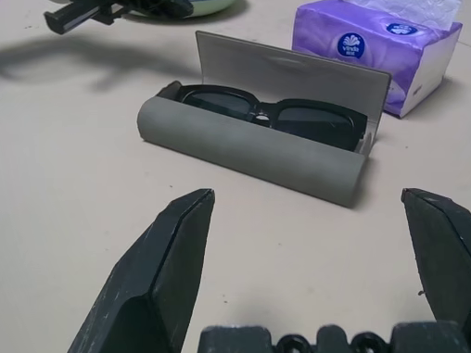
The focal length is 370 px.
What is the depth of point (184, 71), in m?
0.34
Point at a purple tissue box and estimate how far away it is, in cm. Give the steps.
Pixel: (339, 30)
Edges: (293, 41), (444, 72)
Size in the image = sqrt((444 - 293)^2 + (72 - 41)^2) = 154 px
Real size: about 13.9 cm
Depth = focal length * real size / size in the image = 370 * 13.9 / 154 = 33.4 cm
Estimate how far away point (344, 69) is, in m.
0.26
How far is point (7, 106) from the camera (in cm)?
27.9
